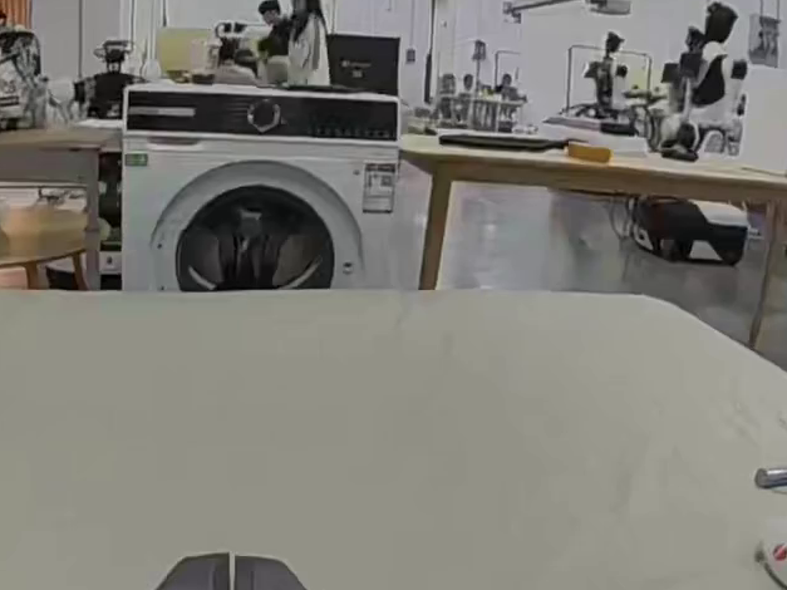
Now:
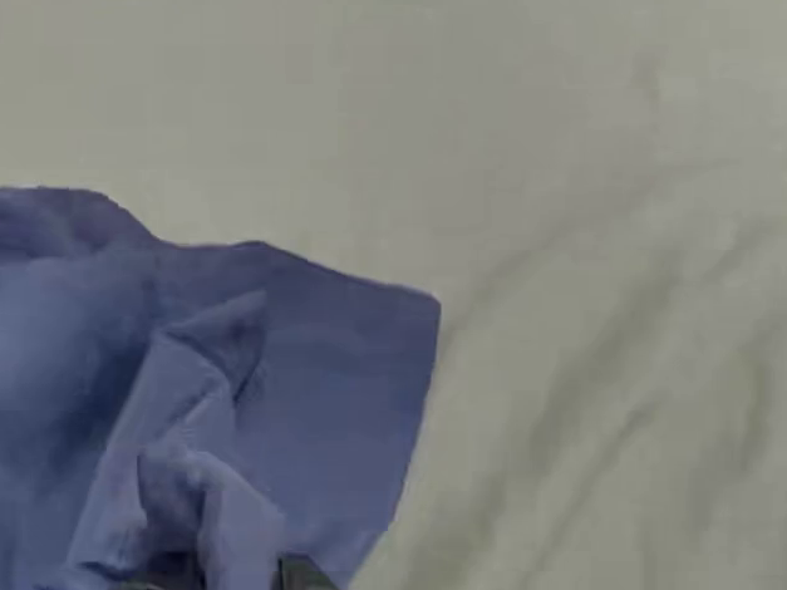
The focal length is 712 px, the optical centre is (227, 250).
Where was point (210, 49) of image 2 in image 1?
[273, 489]
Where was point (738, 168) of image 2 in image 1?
[691, 580]
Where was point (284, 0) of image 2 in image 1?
[325, 430]
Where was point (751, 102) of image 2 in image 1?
[706, 505]
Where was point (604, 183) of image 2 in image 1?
out of view
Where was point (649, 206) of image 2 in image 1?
out of view
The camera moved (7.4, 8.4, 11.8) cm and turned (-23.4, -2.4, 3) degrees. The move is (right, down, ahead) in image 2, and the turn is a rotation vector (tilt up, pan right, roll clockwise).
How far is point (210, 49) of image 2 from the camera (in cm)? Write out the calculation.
In image 1: (273, 489)
Lens distortion: too large to triangulate
Depth ≈ 44.1 cm
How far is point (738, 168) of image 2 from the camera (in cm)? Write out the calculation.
In image 1: (691, 580)
Lens distortion: too large to triangulate
Depth ≈ 31.9 cm
